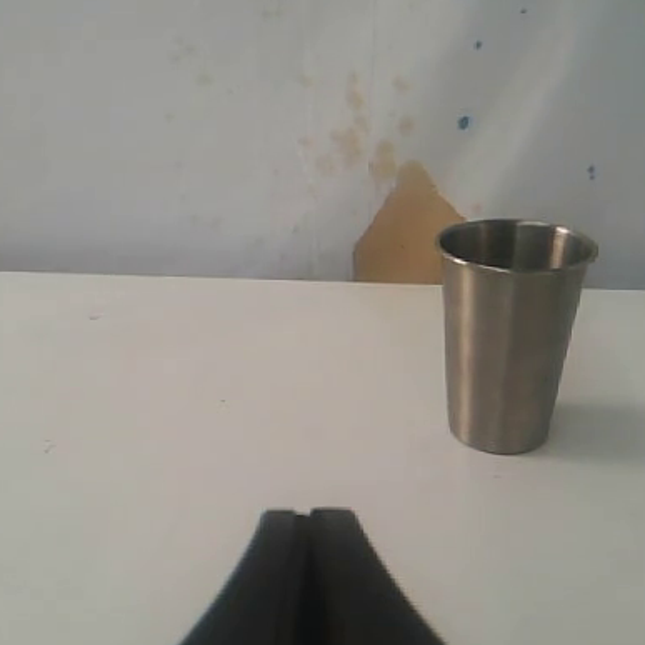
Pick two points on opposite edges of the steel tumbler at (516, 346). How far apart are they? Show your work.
True size ≈ 14.0 cm
Edges: (516, 219), (516, 454)
Size in pixels = 454 − 219 = 235 px
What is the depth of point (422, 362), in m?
0.58
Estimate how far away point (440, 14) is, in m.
0.66
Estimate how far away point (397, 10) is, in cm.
65.8
